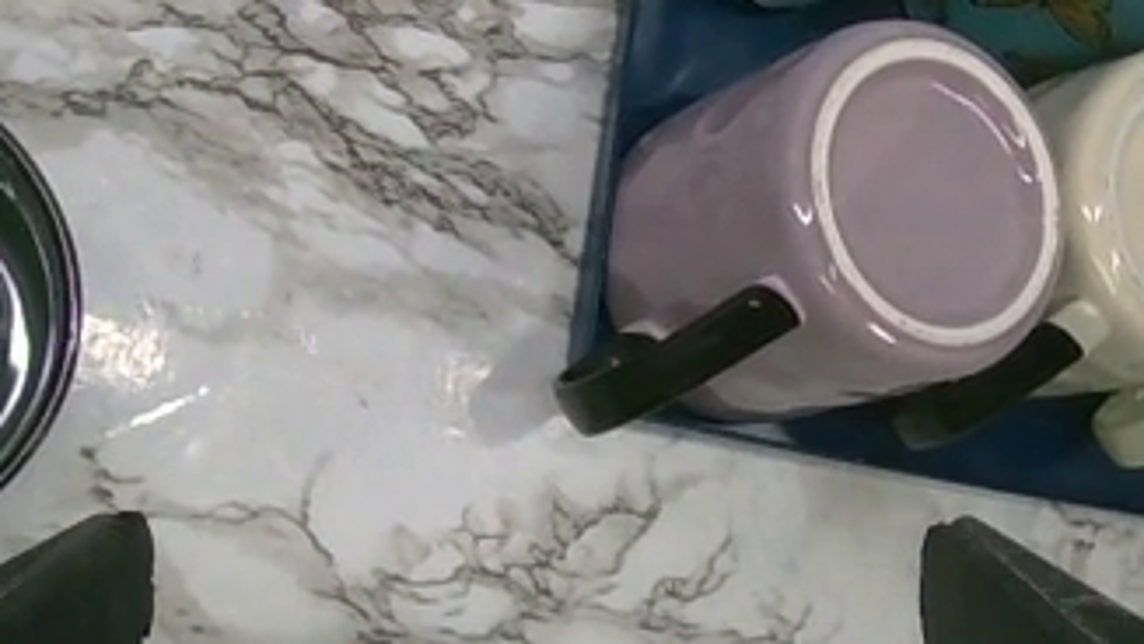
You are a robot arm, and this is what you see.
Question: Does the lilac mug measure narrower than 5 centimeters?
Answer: no

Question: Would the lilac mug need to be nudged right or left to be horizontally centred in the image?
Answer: left

